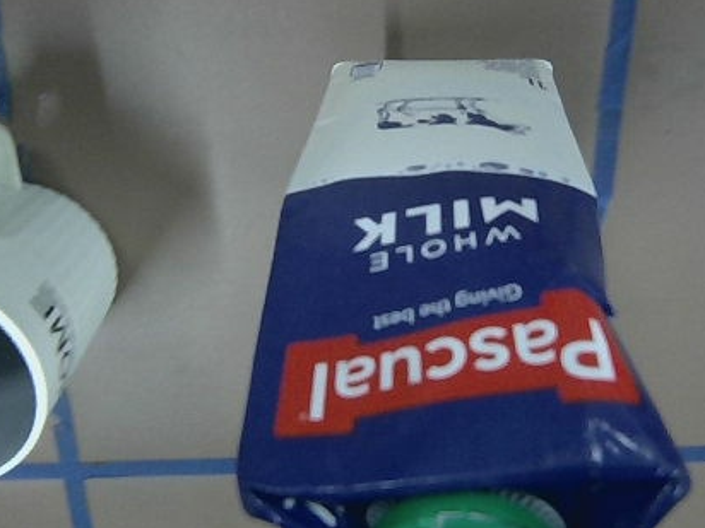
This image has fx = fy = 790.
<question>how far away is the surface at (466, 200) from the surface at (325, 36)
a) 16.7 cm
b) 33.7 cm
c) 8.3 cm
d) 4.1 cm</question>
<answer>a</answer>
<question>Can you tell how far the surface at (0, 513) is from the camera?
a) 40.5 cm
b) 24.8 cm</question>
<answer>a</answer>
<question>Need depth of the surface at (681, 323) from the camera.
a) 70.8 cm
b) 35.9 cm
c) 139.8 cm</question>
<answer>b</answer>
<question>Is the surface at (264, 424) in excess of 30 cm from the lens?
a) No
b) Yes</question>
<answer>a</answer>
